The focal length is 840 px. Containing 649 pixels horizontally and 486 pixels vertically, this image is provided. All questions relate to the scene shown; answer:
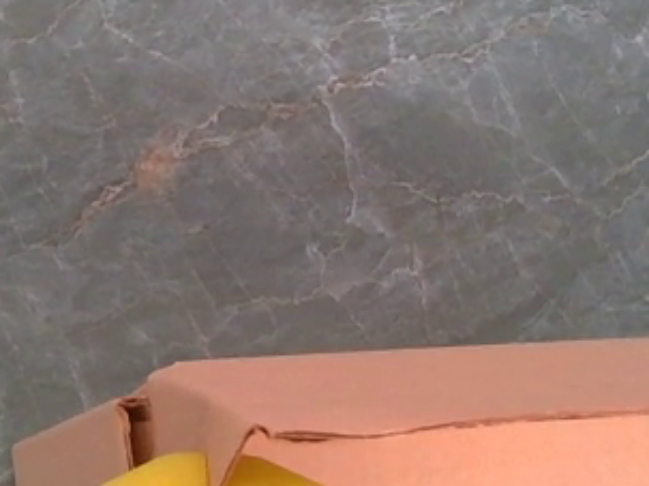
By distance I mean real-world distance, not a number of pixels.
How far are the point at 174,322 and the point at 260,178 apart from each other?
0.167 ft

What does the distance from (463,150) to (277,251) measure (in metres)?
0.08

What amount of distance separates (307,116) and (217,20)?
41mm

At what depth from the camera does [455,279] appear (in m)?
0.27

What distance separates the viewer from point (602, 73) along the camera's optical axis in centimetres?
32.6

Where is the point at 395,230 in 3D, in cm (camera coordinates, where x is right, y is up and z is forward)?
(2.1, 0.4, 26.4)

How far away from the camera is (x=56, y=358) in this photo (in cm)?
20.6

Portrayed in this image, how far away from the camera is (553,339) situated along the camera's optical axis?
0.921 ft

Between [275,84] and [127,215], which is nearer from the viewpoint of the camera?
[127,215]

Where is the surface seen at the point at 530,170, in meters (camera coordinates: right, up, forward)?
(0.068, 0.025, 0.296)

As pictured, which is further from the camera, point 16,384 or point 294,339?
point 294,339

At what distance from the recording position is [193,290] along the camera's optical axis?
0.748 ft

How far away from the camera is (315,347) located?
0.24 meters

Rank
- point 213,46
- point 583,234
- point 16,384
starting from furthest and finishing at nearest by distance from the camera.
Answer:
point 583,234 → point 213,46 → point 16,384

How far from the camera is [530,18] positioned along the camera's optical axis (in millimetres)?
317

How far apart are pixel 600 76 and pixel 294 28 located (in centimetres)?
12.5

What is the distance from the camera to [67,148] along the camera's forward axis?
8.72 inches

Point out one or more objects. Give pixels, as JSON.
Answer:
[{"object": "box", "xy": [551, 461]}]
